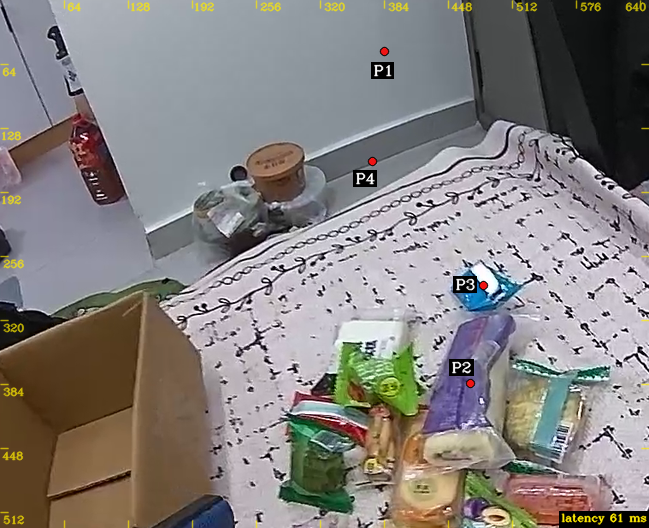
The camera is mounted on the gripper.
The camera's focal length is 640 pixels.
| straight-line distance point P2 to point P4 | 133.3 cm |
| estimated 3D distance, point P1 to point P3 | 121.1 cm |
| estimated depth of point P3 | 43.5 cm |
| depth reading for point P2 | 35.4 cm |
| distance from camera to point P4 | 164.4 cm |
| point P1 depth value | 151.9 cm |
